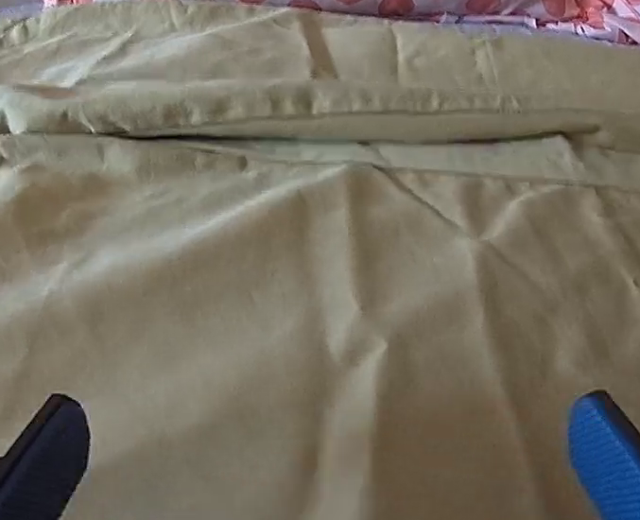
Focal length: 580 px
Q: Camera-to-pixel (110, 317) range?
A: Its depth is about 165mm.
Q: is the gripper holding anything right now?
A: no, the jaws look open and empty
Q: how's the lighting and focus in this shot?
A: the light is soft and a bit dim, and the image looks slightly soft.
Q: How far apart are the spot at (334, 303) and pixel (303, 156) in real space, point to point?
A: ~87mm
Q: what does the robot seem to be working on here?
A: probably folding or handling fabric
Q: At what distance from the camera does the spot at (334, 303) appear?
A: It's about 171mm away.
Q: Which has the larger depth value, pixel (436, 60) or pixel (303, 156)?
A: It would be pixel (436, 60).
